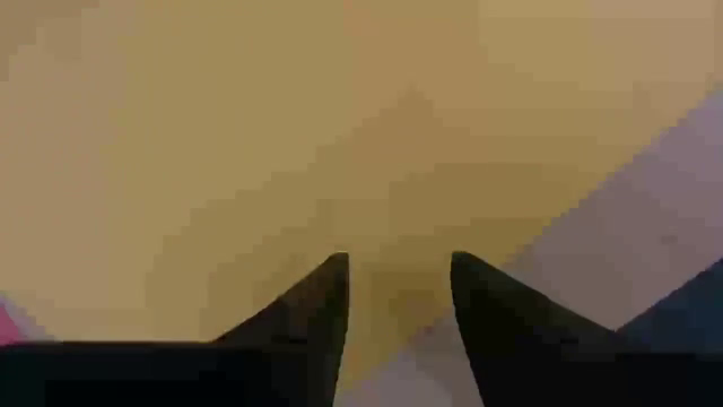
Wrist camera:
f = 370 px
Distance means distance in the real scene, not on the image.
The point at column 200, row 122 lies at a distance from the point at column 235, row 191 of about 0.03 meters.
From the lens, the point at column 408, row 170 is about 0.13 meters away.
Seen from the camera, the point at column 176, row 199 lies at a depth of 0.15 meters.
